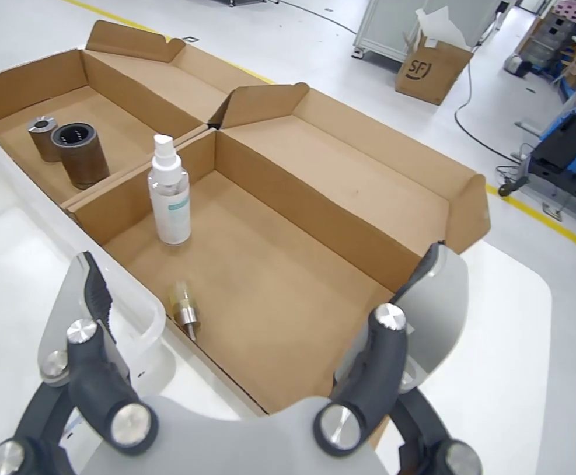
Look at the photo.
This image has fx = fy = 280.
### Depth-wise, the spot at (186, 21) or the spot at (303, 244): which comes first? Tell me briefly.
The spot at (303, 244), I think.

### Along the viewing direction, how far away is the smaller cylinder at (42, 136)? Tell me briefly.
It's about 0.314 meters away.

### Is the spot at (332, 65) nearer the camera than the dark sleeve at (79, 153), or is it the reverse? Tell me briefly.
Should be the dark sleeve at (79, 153).

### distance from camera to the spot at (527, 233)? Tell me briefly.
1.561 meters or so.

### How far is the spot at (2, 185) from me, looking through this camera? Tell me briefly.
0.274 meters from the camera.

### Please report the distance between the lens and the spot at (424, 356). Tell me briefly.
That's 0.092 meters.

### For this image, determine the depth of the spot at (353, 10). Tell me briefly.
About 3.675 meters.

